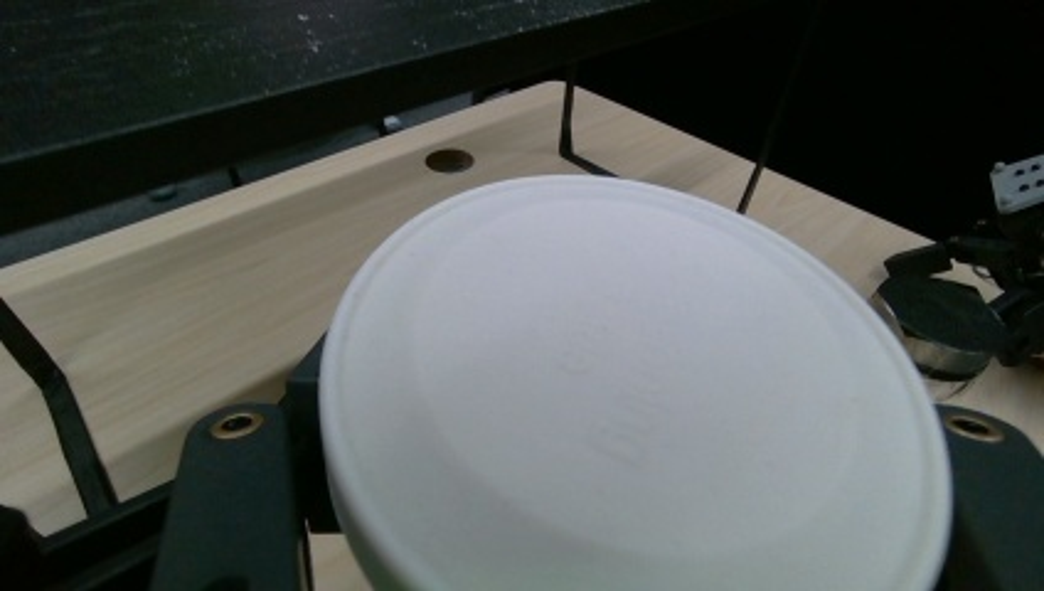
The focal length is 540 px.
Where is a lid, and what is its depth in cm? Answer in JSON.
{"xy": [629, 414], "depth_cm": 6.8}
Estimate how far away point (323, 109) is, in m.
0.146
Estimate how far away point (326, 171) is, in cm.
51.8
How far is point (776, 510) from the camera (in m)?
0.060
